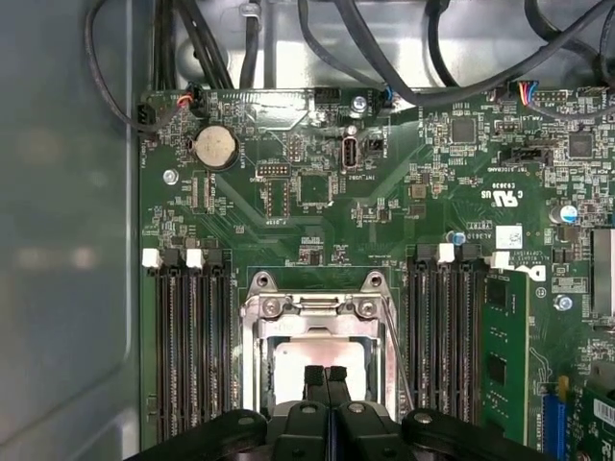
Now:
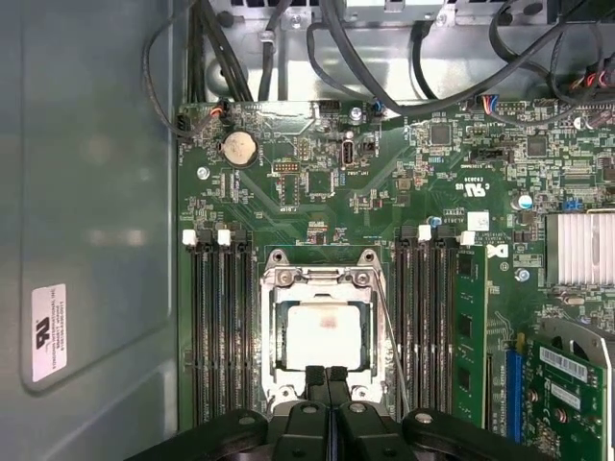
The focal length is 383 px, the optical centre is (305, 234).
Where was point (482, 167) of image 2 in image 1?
[514, 171]
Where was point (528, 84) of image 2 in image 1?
[567, 69]
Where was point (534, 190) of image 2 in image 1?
[578, 199]
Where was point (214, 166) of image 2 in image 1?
[185, 169]
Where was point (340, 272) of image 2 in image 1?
[340, 300]
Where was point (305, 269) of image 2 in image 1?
[296, 296]
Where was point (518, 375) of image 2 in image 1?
[561, 428]
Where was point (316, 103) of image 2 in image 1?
[311, 91]
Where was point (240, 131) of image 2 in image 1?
[217, 125]
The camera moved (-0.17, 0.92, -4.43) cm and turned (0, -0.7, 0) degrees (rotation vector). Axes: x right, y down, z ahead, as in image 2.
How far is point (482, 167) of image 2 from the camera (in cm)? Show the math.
In image 1: (514, 171)
Lens distortion: small
Corrected for the turn = (514, 171) rotated by (0, 0.7, 0) degrees = (520, 171)
Disparity in x = 520 - 482 = 38 px
Pixels from centre = 520 - 305 = 215 px
Depth = (focal length * move right - pixels from centre * move ahead) / disparity = (383 * (-0.17) - 215 * (-4.43)) / 38 = (-65.11 - (-952.45)) / 38 = 887.34 / 38 = 23.4 cm
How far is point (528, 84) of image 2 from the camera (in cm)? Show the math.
In image 1: (567, 69)
Lens distortion: small
Corrected for the turn = (567, 69) rotated by (0, 0.7, 0) degrees = (574, 68)
Disparity in x = 574 - 528 = 46 px
Pixels from centre = 574 - 305 = 269 px
Depth = (focal length * move right - pixels from centre * move ahead) / disparity = (383 * (-0.17) - 269 * (-4.43)) / 46 = (-65.11 - (-1191.67)) / 46 = 1126.56 / 46 = 24.5 cm
